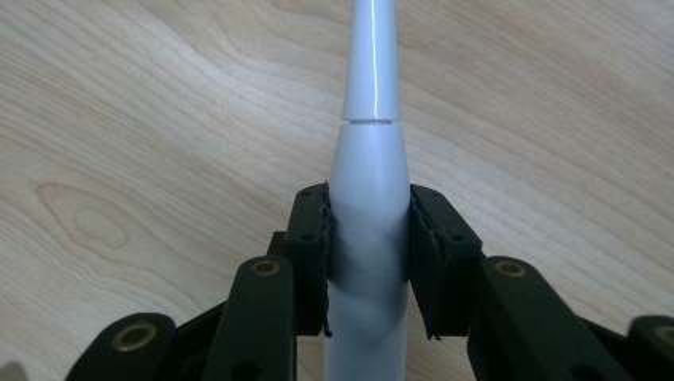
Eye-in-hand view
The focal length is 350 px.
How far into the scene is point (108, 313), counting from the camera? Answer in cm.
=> 14.3 centimetres
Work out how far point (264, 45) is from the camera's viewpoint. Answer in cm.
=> 14.6 centimetres
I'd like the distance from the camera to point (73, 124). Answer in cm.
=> 14.6 centimetres
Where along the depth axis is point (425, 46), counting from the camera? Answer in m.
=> 0.146 metres
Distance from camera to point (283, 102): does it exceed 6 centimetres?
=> yep
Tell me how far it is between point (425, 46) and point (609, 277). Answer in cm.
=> 12.3 centimetres
